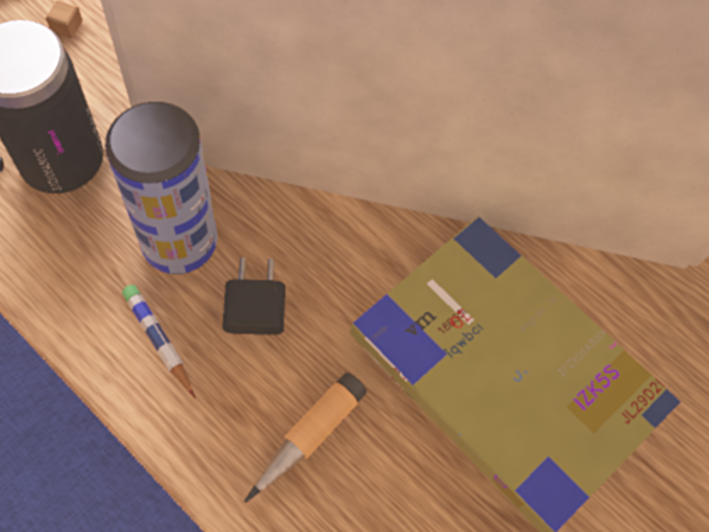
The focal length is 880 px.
- What's the camera depth reading for the point at (587,368)? A rough figure will do.
- about 56 cm
- How far does the camera sit from the plug @ (254,304)? A rough figure will do.
- about 57 cm
- Next: depth of the cube @ (64,18) minus depth of the can @ (163,184). A rough figure will do.
- about 17 cm
- From this vantage point, how far off is the pencil @ (156,336)? A rough figure will do.
- about 56 cm
